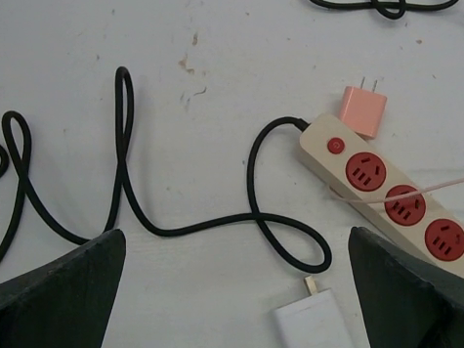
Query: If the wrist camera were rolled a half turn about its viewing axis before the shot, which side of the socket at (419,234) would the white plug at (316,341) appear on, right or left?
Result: right
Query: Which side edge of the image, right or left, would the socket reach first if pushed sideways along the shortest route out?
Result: right
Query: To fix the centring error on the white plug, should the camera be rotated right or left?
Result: right
